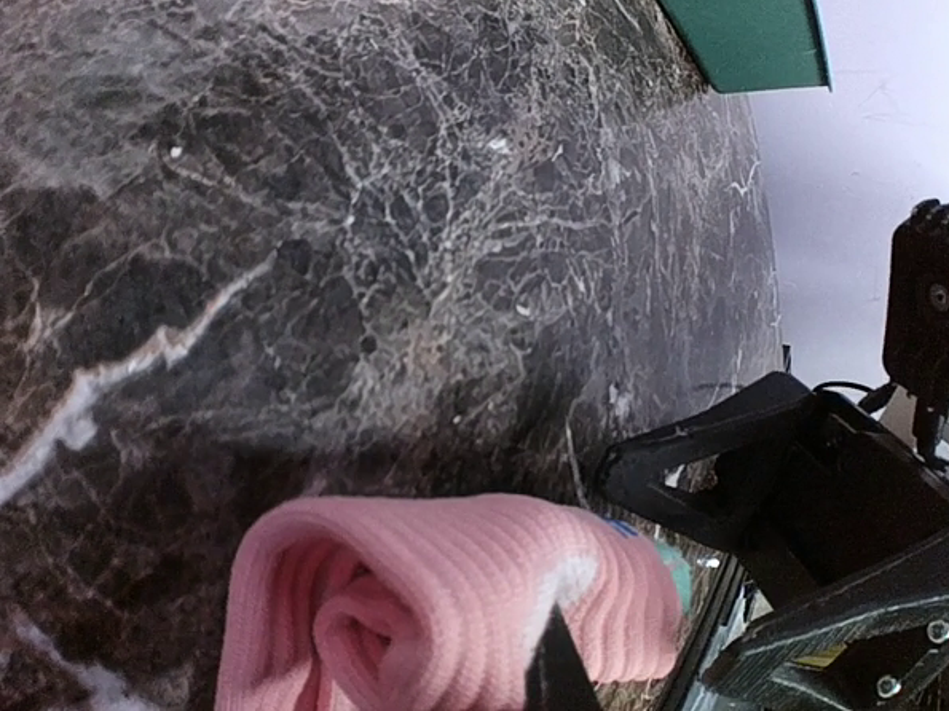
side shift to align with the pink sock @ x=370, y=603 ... Left: 2 centimetres.
